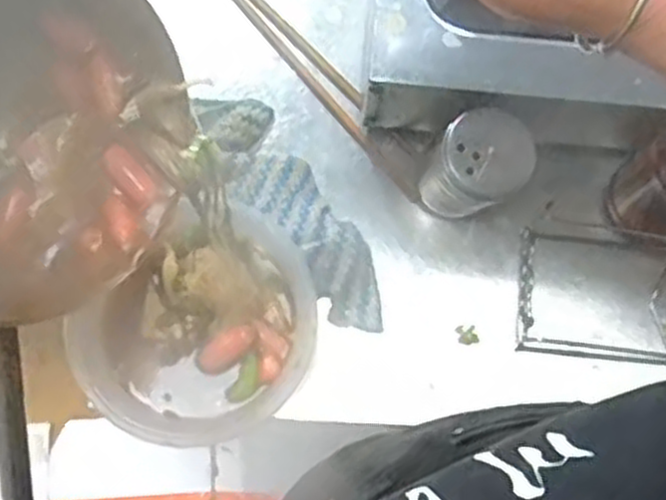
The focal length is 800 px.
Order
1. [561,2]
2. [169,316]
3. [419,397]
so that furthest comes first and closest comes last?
[419,397] > [169,316] > [561,2]

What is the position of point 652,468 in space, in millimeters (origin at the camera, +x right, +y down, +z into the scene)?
(98, 67, 252)

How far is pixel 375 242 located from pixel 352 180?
55 millimetres

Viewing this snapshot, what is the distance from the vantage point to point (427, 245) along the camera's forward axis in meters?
0.64

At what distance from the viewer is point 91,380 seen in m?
0.55

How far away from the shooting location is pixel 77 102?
46.7 centimetres

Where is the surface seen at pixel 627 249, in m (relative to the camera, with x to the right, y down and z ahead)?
(0.234, -0.001, 0.643)

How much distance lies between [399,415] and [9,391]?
30.8 cm

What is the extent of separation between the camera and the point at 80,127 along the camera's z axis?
46.3 centimetres

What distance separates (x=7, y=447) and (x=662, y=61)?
360mm

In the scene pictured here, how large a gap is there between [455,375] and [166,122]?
30.6 cm

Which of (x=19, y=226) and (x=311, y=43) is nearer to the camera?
(x=19, y=226)

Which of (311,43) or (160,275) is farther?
(311,43)

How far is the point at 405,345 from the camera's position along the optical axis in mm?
630

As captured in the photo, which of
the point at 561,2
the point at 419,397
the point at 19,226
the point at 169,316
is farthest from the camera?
the point at 419,397

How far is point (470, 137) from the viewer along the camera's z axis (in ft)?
1.84

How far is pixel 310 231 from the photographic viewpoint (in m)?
0.60

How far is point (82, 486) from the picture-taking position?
1338 millimetres

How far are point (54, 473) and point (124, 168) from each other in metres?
1.03

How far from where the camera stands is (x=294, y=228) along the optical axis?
1.967ft

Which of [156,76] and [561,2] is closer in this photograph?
[561,2]

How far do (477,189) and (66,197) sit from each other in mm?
272

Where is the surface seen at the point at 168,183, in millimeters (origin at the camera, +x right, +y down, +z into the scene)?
(-95, -38, 459)
